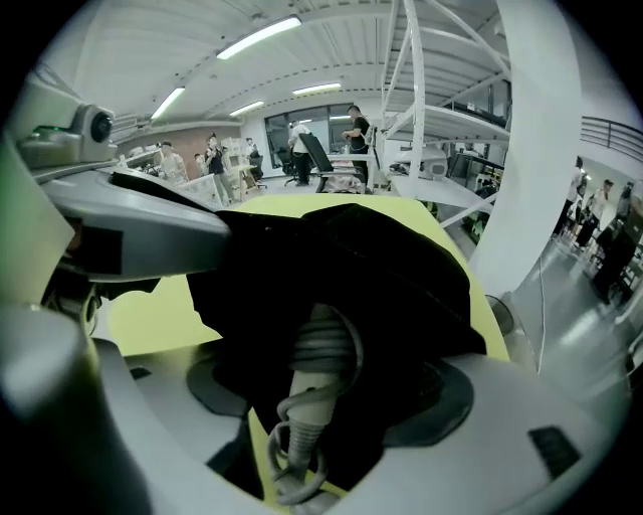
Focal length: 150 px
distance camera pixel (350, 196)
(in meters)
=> About 0.467m.
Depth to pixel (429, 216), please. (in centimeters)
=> About 32.4cm.
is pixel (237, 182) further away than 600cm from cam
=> No.
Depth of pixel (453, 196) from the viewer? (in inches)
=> About 26.5in.
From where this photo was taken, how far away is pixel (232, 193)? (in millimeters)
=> About 3017mm.
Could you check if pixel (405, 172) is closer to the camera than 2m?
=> Yes.
